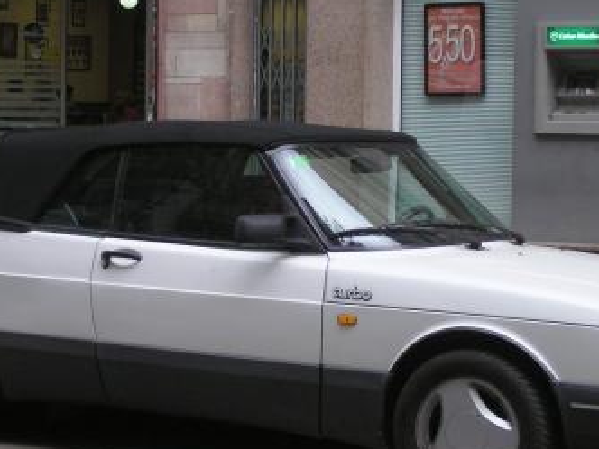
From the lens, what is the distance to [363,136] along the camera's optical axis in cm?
730

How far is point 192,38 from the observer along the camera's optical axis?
15.3 meters

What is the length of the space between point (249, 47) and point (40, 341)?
8.55 metres

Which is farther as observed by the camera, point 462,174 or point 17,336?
point 462,174

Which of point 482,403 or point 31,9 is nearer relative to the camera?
point 482,403

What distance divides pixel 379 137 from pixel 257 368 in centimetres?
149

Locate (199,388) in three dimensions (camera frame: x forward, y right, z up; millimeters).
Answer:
(6705, -449, -736)

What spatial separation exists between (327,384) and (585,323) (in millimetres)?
1172

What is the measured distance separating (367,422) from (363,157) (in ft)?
4.55

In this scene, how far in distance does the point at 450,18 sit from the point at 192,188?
8062 millimetres

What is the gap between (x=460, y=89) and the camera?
14.5m

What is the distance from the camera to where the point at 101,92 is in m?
16.6

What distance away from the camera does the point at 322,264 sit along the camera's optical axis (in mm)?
6428

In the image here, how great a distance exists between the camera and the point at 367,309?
6.29 meters

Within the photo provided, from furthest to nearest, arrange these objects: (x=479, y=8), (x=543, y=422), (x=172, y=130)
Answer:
(x=479, y=8), (x=172, y=130), (x=543, y=422)

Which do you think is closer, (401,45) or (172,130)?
(172,130)

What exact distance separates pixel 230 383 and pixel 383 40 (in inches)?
337

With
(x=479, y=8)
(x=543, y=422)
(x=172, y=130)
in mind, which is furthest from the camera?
(x=479, y=8)

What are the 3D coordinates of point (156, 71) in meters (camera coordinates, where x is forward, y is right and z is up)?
(15.62, -1.49, 1.60)

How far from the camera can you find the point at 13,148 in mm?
7550

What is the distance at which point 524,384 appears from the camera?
19.6 feet

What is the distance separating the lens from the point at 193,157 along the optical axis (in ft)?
22.9

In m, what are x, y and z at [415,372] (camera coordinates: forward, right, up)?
(6.21, 0.48, -0.62)
